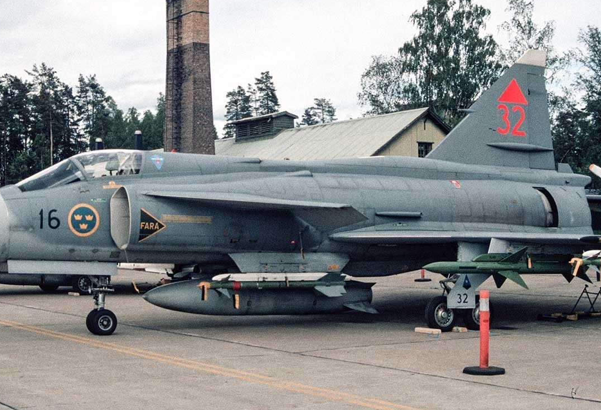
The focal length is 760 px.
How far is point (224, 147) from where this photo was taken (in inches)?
1774

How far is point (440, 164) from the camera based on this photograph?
13.9m

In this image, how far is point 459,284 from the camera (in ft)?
37.1

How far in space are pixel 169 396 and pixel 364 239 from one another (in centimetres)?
564

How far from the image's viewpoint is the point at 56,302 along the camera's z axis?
1578 centimetres

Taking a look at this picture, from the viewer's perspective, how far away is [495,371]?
25.8 feet

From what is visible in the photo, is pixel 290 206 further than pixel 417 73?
No

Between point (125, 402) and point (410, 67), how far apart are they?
46657 mm

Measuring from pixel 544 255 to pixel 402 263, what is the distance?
7.92 ft

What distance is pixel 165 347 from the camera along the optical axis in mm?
9502

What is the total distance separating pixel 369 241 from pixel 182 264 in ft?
9.56

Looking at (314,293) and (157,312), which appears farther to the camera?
(157,312)

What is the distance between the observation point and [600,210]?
19057 mm

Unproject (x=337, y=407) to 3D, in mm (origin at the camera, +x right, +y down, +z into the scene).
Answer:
(301, 1681, 6352)

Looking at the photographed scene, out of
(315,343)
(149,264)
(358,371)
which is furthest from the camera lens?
(149,264)

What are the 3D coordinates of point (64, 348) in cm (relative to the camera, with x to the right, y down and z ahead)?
(-296, 180, 941)

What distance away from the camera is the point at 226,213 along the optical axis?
1125cm

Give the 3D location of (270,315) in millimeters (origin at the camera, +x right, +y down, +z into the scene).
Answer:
(-469, 1694, 11644)

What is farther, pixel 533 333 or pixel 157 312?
pixel 157 312

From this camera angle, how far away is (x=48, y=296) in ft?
56.2

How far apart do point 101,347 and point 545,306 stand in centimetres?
911

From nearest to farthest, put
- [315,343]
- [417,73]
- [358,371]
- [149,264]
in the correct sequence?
1. [358,371]
2. [315,343]
3. [149,264]
4. [417,73]

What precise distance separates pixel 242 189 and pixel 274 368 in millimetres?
4006
